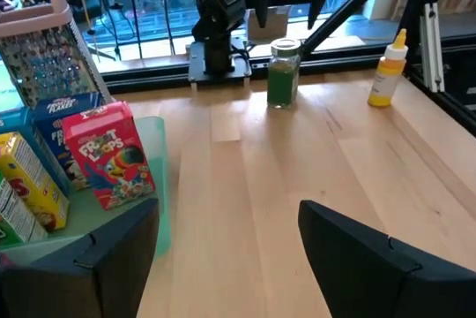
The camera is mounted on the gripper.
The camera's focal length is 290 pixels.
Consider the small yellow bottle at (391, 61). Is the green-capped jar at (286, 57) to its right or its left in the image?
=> left
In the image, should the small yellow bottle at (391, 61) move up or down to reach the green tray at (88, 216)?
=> down
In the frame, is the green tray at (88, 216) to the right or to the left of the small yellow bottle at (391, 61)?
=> left
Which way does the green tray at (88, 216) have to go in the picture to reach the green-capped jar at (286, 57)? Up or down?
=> up
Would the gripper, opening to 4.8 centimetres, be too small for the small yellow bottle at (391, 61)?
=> no
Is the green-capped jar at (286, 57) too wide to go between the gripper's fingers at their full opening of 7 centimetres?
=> no
